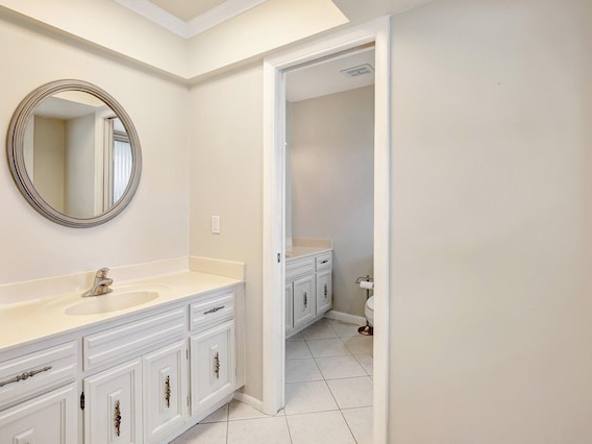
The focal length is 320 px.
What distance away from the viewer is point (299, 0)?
1.74 metres

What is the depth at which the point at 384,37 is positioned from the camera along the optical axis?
153 cm

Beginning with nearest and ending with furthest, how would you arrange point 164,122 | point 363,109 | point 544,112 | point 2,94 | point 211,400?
1. point 544,112
2. point 2,94
3. point 211,400
4. point 164,122
5. point 363,109

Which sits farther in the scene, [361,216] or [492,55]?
[361,216]

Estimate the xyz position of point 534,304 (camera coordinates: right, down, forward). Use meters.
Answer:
(0.92, 0.32, 1.27)

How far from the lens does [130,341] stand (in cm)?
148

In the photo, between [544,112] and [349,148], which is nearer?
[544,112]

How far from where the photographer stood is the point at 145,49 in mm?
1987

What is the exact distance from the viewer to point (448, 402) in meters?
1.42

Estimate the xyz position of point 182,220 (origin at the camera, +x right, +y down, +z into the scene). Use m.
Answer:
(-0.85, -0.01, 2.35)

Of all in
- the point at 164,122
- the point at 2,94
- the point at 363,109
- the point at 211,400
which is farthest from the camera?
the point at 363,109

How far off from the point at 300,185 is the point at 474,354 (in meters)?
2.85

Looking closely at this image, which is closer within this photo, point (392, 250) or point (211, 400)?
point (392, 250)

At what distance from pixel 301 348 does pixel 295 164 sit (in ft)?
7.08

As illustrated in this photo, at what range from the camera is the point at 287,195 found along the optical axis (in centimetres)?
369

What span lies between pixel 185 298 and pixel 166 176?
966 mm

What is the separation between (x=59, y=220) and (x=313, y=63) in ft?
5.45

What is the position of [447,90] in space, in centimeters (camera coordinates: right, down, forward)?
(66, -58, 142)

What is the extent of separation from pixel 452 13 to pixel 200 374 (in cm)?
220

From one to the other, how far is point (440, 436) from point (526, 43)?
1.68 m

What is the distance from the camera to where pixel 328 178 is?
147 inches

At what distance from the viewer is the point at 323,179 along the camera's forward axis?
3773 mm

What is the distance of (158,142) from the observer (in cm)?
219
